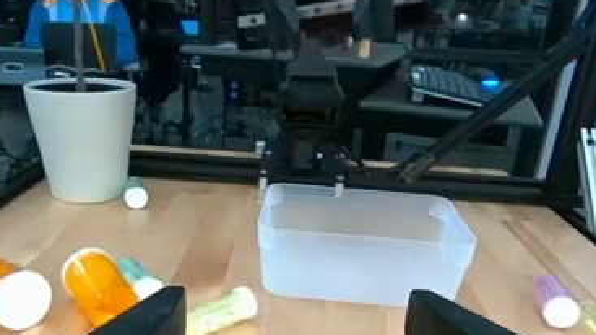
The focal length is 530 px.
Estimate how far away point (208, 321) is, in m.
0.413
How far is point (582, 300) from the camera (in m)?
0.502
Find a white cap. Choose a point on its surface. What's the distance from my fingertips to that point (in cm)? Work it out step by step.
Where the fingertips would meet: at (300, 315), depth ≈ 11.0 cm
White cap: at (21, 298), depth ≈ 40.0 cm
Forward = object depth - fingertip depth = 40.0 - 11.0 = 29.0 cm
Right of the fingertips ≈ -18.6 cm
Down from the fingertips ≈ 3.8 cm
Straight-line distance = √(forward² + right² + down²) = √(29.0² + (-18.6)² + 3.8²) = 34.7 cm
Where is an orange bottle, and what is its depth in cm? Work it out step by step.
Location: (96, 285)
Edge pixels: (75, 298), (117, 270)
Span in pixels = √((117 - 75)² + (298 - 270)²) = 50 px
Actual span ≈ 3.9 cm
Depth = focal length × actual span / span in pixels = 530 × 3.9 / 50 = 41.3 cm
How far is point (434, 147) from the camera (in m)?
0.755
